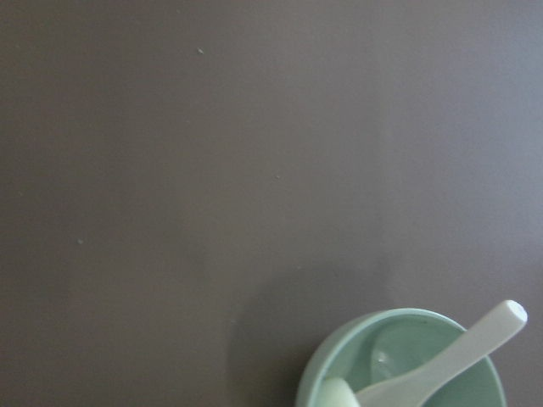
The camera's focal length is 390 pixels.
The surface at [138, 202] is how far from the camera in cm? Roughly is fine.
24 centimeters
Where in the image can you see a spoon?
[458, 360]
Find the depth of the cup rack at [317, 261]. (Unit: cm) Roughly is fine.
not in view
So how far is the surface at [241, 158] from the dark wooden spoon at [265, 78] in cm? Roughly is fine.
no dark wooden spoon in view
